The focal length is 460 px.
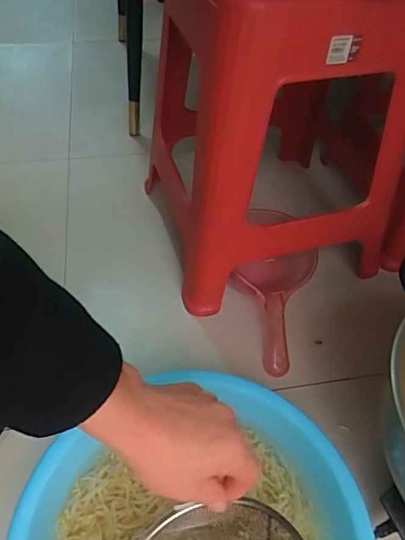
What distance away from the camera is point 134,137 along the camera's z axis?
1.080 meters

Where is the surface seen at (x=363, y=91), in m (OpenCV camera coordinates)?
(0.316, -0.351, 0.891)

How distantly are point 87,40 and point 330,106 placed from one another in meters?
0.843

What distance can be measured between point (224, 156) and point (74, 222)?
434 millimetres

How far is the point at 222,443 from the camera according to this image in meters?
0.360

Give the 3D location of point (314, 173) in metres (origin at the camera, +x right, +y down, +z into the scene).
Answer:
(0.258, -0.224, 1.059)

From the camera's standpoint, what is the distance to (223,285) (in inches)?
28.54

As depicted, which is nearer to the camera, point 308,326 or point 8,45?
point 308,326

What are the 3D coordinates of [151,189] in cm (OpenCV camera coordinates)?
(-10.2, -16.3, 92.3)

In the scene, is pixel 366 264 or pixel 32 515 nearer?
pixel 32 515

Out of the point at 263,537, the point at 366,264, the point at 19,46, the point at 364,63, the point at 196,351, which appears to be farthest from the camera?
the point at 19,46

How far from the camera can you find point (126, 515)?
51.0 centimetres

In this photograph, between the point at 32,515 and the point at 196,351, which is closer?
the point at 32,515

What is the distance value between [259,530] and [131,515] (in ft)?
0.466

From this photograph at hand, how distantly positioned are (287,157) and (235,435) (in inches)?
30.96

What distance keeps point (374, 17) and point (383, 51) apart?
0.050 metres

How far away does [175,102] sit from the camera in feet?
2.765

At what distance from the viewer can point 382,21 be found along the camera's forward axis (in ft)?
1.640

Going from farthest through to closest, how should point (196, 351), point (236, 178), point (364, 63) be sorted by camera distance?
point (196, 351) → point (236, 178) → point (364, 63)

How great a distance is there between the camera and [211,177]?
654 mm

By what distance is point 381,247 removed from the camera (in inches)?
32.84

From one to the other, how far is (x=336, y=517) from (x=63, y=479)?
0.955 feet

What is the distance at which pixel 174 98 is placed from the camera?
83.3 centimetres
